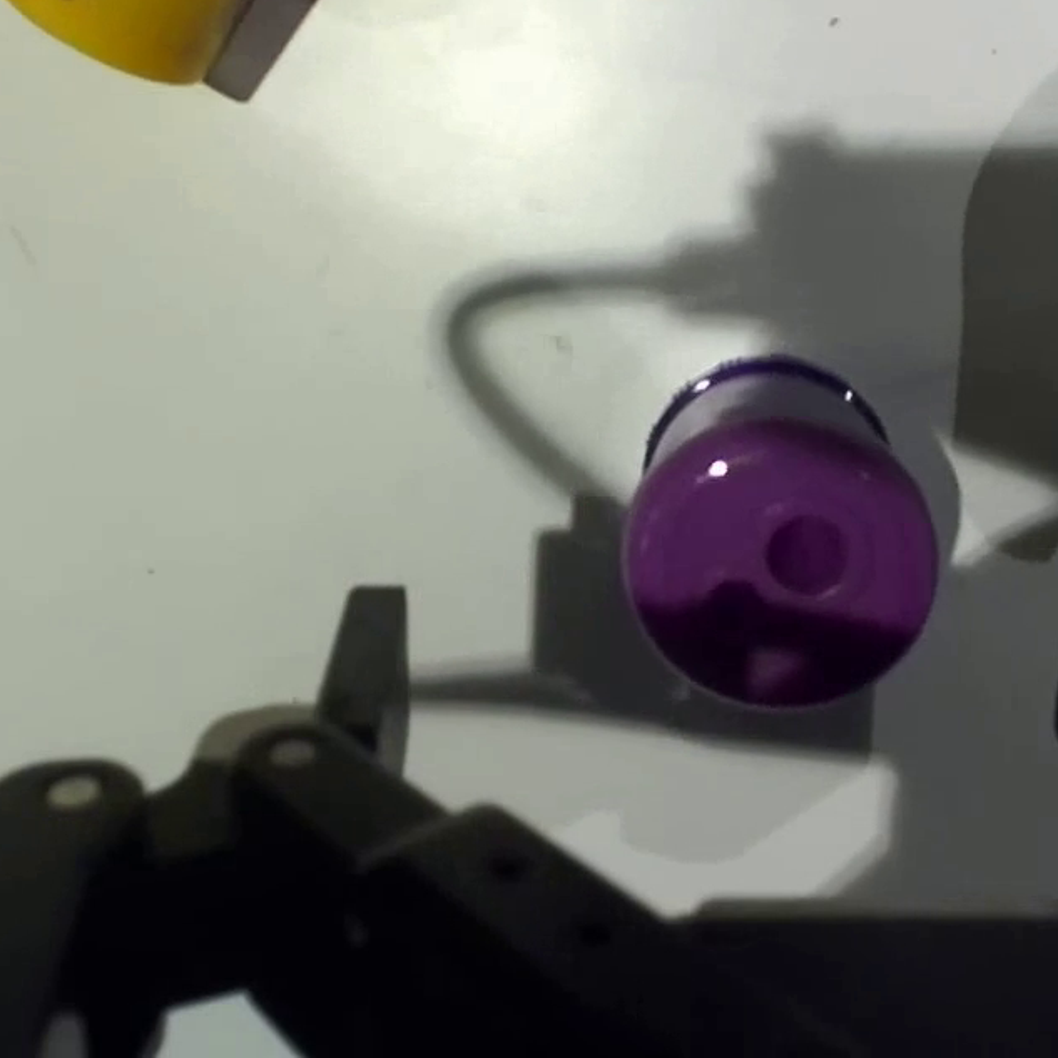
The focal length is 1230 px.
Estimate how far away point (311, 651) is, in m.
0.260
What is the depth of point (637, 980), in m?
0.080
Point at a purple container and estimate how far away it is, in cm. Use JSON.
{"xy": [781, 559], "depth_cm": 17.6}
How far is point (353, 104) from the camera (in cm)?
22.9
